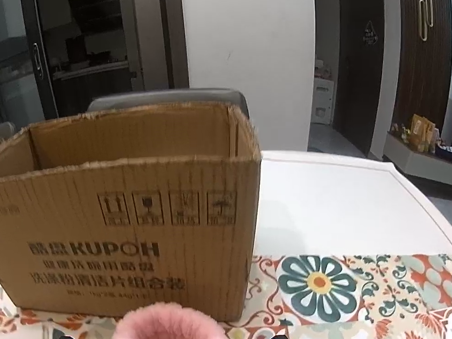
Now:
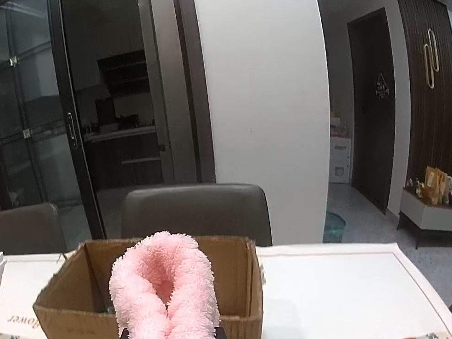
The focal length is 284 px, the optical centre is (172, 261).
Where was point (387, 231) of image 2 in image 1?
hidden
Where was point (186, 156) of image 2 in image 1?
[158, 83]
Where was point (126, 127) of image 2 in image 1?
[97, 63]
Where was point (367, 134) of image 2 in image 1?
[351, 78]
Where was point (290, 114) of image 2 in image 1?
[272, 41]
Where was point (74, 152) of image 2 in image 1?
[40, 84]
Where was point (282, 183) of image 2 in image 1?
[262, 110]
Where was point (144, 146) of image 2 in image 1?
[116, 82]
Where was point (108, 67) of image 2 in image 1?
[80, 5]
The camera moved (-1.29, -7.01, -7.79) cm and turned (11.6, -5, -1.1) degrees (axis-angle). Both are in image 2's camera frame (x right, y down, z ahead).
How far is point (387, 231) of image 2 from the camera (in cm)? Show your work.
Match in image 1: hidden, so can't triangulate
Depth by eye ≈ 190.6 cm
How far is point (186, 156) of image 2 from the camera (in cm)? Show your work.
Match in image 1: (158, 83)
Lens distortion: too large to triangulate
Depth by eye ≈ 146.6 cm
